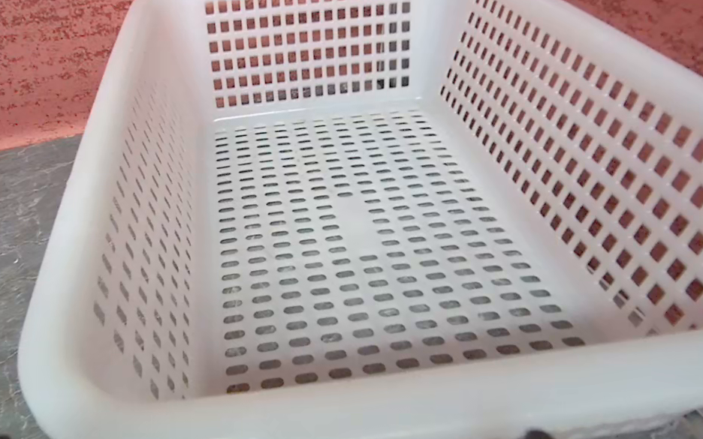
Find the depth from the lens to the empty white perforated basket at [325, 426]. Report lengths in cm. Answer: 11.6 cm
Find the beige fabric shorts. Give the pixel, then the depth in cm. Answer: beige fabric shorts not found
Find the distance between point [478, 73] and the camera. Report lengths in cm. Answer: 37.8 cm
